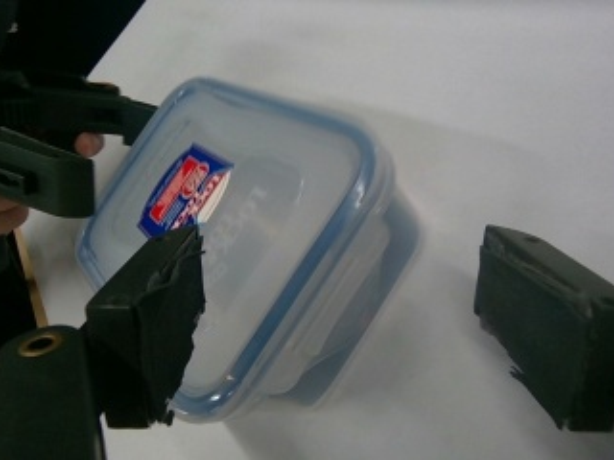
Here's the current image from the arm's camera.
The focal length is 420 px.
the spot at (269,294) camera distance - 11.0 cm.
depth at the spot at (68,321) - 25.3 cm.
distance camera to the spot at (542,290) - 7.6 cm.
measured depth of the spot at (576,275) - 7.3 cm.
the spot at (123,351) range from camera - 6.6 cm.
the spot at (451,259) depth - 13.5 cm.
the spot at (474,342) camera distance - 12.1 cm.
